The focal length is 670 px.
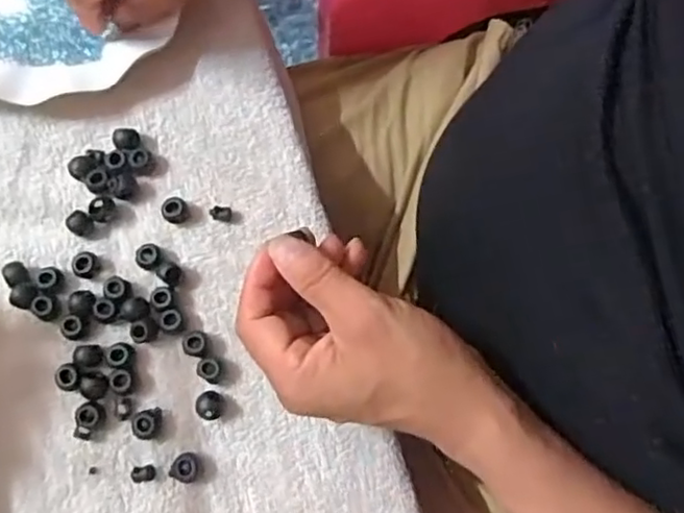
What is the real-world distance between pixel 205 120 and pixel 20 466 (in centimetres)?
22.5

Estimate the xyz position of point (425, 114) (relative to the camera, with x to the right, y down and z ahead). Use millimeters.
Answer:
(59, -100, 470)

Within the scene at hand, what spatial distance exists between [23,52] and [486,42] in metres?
0.308

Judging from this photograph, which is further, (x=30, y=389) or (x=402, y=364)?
(x=30, y=389)

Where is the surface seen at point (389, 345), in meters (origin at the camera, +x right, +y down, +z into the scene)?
(0.021, 0.039, 0.292)

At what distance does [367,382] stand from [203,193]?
172 mm

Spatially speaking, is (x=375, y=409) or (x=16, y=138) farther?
(x=16, y=138)

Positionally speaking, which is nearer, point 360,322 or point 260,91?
point 360,322

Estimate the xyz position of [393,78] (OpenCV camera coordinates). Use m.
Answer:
(0.036, -0.125, 0.472)

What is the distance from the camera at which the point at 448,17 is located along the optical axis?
0.487 metres

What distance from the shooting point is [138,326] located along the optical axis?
1.231 ft

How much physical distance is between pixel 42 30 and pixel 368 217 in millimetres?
243

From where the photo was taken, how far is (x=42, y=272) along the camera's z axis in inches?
15.19

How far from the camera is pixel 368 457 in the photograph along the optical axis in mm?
366

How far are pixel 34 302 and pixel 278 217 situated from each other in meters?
0.146

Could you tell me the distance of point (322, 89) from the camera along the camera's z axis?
1.581ft

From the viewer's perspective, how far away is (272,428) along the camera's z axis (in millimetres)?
372

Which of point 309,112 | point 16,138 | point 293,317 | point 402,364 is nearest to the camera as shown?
point 402,364

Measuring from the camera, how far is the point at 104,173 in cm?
39.8

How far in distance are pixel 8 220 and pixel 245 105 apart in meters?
0.157

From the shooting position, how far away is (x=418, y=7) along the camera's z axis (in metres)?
0.481

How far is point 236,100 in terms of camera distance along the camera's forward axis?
420mm

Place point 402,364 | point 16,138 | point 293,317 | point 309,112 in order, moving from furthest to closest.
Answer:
point 309,112 > point 16,138 > point 293,317 > point 402,364
